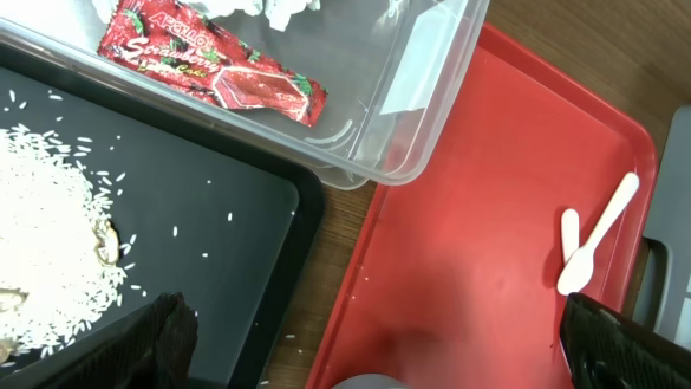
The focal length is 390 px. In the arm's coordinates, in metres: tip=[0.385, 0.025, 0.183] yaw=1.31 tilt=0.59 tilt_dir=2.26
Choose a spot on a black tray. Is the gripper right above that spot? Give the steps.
Black tray: pixel (171, 154)
Spot straight below the gripper: (279, 227)
Gap right in the picture ≈ -0.069 m
Gap up in the picture ≈ 0.050 m
Picture right, in the arm's axes = (cos(yaw), sin(yaw)) = (cos(1.31), sin(1.31)) = (0.258, 0.966)
Picture up, in the arm's axes = (-sin(yaw), cos(yaw)) = (-0.966, 0.258)
Move = gap right · picture right + gap up · picture up = -0.069 · (0.258, 0.966) + 0.050 · (-0.966, 0.258) = (-0.066, -0.054) m
Target = tip + move = (0.385, 0.025) + (-0.066, -0.054) = (0.319, -0.029) m
Distance to move = √((-0.066)² + (-0.054)²) = 0.085 m
Lined up (within 0.02 m)? 0.085 ≥ 0.02, so no
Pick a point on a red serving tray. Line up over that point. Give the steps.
Red serving tray: pixel (447, 316)
Spot straight below the gripper: (279, 227)
Gap right in the picture ≈ 0.141 m
Gap up in the picture ≈ -0.082 m
Picture right, in the arm's axes = (cos(yaw), sin(yaw)) = (cos(1.31), sin(1.31)) = (0.258, 0.966)
Picture up, in the arm's axes = (-sin(yaw), cos(yaw)) = (-0.966, 0.258)
Move = gap right · picture right + gap up · picture up = 0.141 · (0.258, 0.966) + (-0.082) · (-0.966, 0.258) = (0.116, 0.115) m
Target = tip + move = (0.385, 0.025) + (0.116, 0.115) = (0.501, 0.140) m
Distance to move = √(0.116² + 0.115²) = 0.163 m
Lined up to begin with (within 0.02 m)? 0.163 ≥ 0.02, so no
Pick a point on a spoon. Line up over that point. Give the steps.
Spoon: pixel (575, 276)
Spot straight below the gripper: (279, 227)
Gap right in the picture ≈ 0.276 m
Gap up in the picture ≈ -0.056 m
Picture right, in the arm's axes = (cos(yaw), sin(yaw)) = (cos(1.31), sin(1.31)) = (0.258, 0.966)
Picture up, in the arm's axes = (-sin(yaw), cos(yaw)) = (-0.966, 0.258)
Move = gap right · picture right + gap up · picture up = 0.276 · (0.258, 0.966) + (-0.056) · (-0.966, 0.258) = (0.125, 0.252) m
Target = tip + move = (0.385, 0.025) + (0.125, 0.252) = (0.510, 0.277) m
Distance to move = √(0.125² + 0.252²) = 0.281 m
Lined up to begin with (within 0.02 m)? 0.281 ≥ 0.02, so no
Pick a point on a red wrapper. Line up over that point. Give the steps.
Red wrapper: pixel (161, 40)
Spot straight below the gripper: (279, 227)
Gap right in the picture ≈ -0.074 m
Gap up in the picture ≈ 0.119 m
Picture right, in the arm's axes = (cos(yaw), sin(yaw)) = (cos(1.31), sin(1.31)) = (0.258, 0.966)
Picture up, in the arm's axes = (-sin(yaw), cos(yaw)) = (-0.966, 0.258)
Move = gap right · picture right + gap up · picture up = -0.074 · (0.258, 0.966) + 0.119 · (-0.966, 0.258) = (-0.134, -0.041) m
Target = tip + move = (0.385, 0.025) + (-0.134, -0.041) = (0.251, -0.016) m
Distance to move = √((-0.134)² + (-0.041)²) = 0.140 m
Lined up to begin with (within 0.02 m)? 0.140 ≥ 0.02, so no
